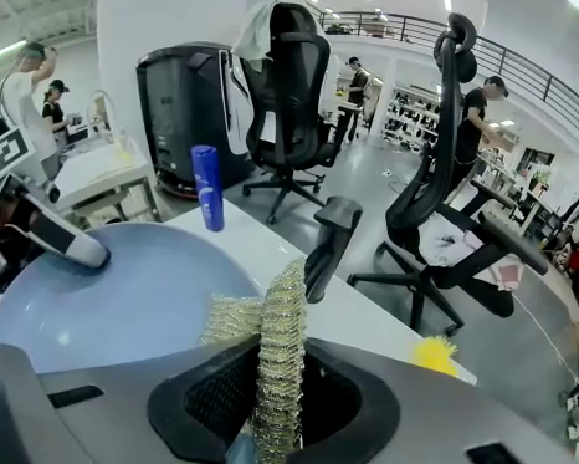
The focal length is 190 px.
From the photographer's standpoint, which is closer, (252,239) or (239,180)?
(252,239)

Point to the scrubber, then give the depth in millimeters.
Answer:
(278, 351), 78 millimeters

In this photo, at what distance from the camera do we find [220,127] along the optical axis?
3.868ft

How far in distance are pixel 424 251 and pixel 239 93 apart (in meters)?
1.451

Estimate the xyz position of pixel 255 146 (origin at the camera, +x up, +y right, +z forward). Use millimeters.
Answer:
(497, -192, 1029)

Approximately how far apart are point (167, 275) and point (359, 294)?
0.301 meters

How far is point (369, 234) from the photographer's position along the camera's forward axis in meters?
1.318

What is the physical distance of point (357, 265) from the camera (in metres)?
1.080

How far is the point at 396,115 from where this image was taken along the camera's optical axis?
4044 mm

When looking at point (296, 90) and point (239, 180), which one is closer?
point (296, 90)

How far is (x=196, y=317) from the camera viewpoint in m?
0.141

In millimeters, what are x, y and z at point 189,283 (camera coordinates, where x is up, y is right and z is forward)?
(-45, -89, 150)

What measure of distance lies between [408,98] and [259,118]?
4.922 metres

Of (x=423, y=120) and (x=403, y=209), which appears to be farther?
(x=423, y=120)

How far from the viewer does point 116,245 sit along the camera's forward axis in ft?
0.457

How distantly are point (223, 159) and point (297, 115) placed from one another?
698mm

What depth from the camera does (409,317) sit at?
0.829 meters

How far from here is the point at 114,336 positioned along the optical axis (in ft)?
0.376
